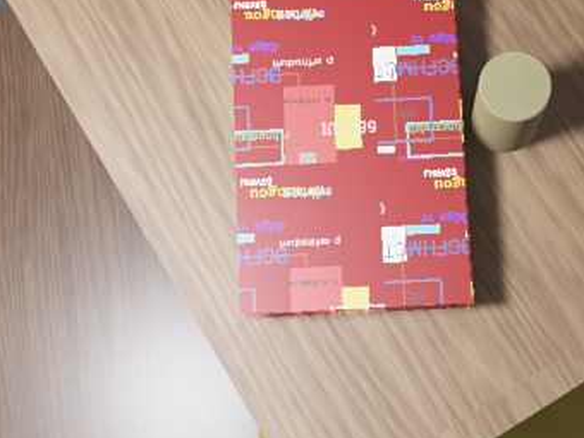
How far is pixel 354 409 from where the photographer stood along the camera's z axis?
77.0 centimetres

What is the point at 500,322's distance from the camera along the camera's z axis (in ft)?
2.531

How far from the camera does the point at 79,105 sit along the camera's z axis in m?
0.804

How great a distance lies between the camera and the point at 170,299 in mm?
1108

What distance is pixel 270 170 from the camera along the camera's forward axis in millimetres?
765

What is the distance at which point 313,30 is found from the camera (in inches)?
30.48

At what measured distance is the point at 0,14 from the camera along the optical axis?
115.0 centimetres
